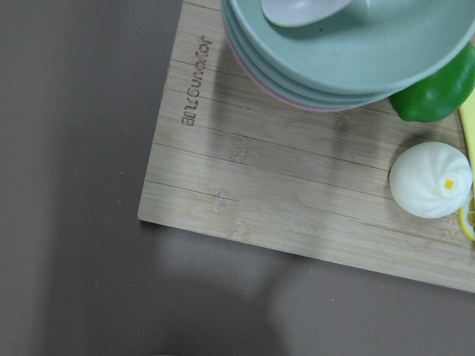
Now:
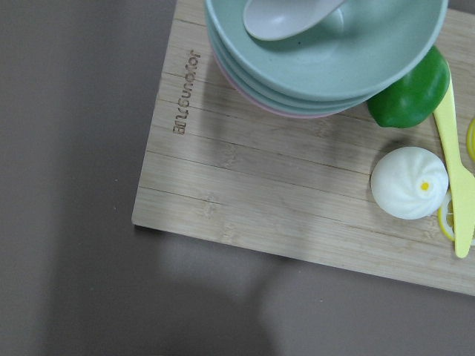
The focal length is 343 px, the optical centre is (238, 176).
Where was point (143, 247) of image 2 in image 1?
[150, 243]
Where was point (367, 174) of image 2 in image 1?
[386, 170]
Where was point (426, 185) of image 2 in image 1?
[450, 183]
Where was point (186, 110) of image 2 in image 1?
[196, 100]
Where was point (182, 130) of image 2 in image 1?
[191, 122]
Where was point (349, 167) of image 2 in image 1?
[367, 162]
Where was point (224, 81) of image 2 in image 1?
[236, 70]
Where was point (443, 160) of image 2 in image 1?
[467, 156]
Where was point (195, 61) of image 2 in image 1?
[206, 48]
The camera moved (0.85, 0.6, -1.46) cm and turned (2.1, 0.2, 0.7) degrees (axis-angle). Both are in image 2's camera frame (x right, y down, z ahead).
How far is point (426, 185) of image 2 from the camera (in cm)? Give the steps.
In image 1: (450, 183)
Lens distortion: small
With the camera's turn undone = (450, 183) rotated by (-2.1, -0.2, -0.7) degrees = (449, 193)
Shift in x = 449 − 426 = 23 px
Pixels from centre = 449 − 238 = 211 px
Depth = (focal length × move right − pixels from centre × move ahead) / shift = (343 × 0.85 − 211 × (-1.46)) / 23 = (291.55 − (-308.06)) / 23 = 599.61 / 23 = 26.1 cm
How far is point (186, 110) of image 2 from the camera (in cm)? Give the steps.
In image 1: (196, 100)
Lens distortion: small
With the camera's turn undone = (196, 100) rotated by (-2.1, -0.2, -0.7) degrees = (194, 114)
Shift in x = 194 − 186 = 8 px, too small to triangulate
Estimated depth ≈ 29.1 cm
